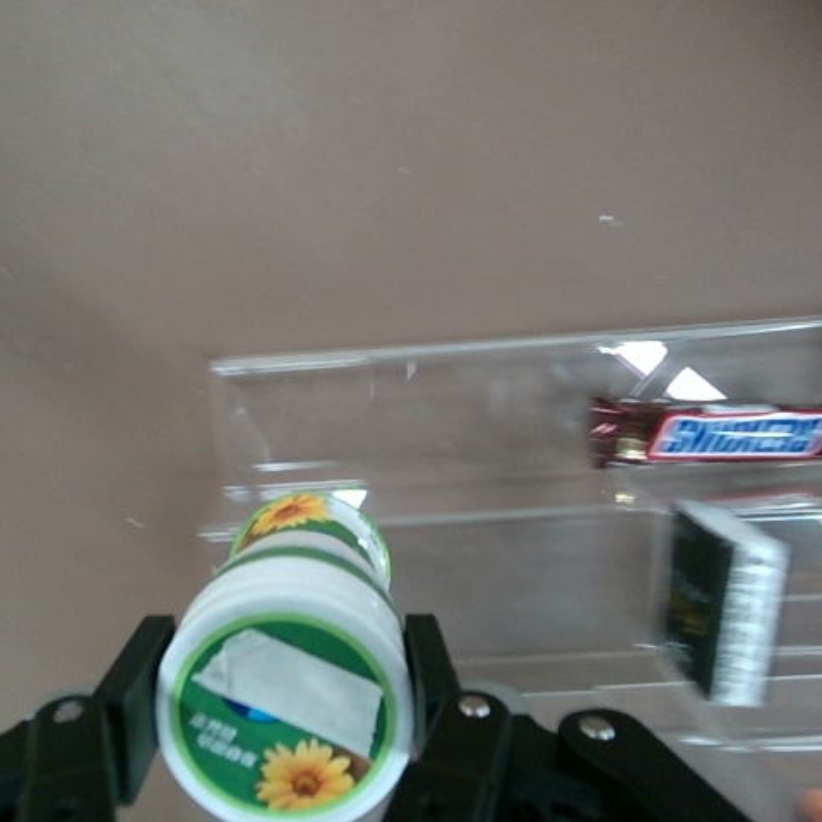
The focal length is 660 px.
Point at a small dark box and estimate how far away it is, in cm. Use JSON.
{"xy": [725, 603], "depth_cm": 27.6}
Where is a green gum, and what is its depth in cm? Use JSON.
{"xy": [288, 677], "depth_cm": 13.2}
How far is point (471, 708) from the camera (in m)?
0.10
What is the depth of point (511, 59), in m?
0.38
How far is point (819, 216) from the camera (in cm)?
38.4
